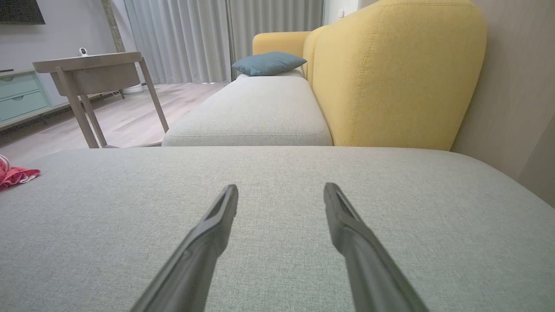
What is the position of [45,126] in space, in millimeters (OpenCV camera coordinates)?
(-2234, -452, 1949)

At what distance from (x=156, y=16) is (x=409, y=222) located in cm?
447.7

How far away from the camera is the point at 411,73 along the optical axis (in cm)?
48.7

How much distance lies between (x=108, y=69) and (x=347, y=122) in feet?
3.574

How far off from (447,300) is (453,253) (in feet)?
0.204

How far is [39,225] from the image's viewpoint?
0.278 meters

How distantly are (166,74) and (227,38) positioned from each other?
1.288 meters

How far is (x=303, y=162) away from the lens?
40.0 cm

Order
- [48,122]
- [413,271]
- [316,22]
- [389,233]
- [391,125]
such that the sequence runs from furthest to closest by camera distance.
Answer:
[316,22] → [48,122] → [391,125] → [389,233] → [413,271]

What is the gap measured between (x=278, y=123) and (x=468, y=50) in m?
0.500

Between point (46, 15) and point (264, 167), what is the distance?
3427 mm

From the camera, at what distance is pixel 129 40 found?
337.0cm

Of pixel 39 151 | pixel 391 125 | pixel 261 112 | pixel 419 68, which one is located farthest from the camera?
pixel 39 151

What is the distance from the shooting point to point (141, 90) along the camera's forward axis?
3.249 meters

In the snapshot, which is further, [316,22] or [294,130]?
[316,22]

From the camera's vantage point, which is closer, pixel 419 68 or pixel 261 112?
pixel 419 68

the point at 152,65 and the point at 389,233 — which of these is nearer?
the point at 389,233

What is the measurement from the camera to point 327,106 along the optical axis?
83.4cm

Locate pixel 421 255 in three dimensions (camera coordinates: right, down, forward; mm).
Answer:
(156, 90, 227)

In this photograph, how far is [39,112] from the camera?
5.922 feet

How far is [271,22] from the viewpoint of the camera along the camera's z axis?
3.260m

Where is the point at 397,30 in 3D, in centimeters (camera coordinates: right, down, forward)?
(26.3, -31.4, 45.6)

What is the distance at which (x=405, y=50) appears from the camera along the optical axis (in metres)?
0.467
